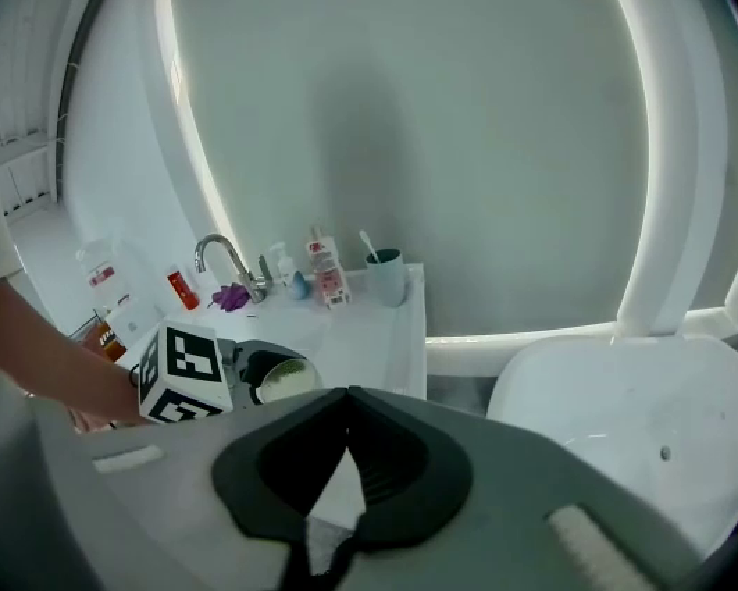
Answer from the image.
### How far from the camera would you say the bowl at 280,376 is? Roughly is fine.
About 0.26 metres.

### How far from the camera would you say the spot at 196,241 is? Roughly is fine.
About 0.63 metres.

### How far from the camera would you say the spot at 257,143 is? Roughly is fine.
About 0.54 metres.

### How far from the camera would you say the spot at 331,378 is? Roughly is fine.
About 0.39 metres.

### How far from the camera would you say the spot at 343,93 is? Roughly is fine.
About 0.43 metres.

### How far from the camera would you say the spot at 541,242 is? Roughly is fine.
About 0.54 metres.

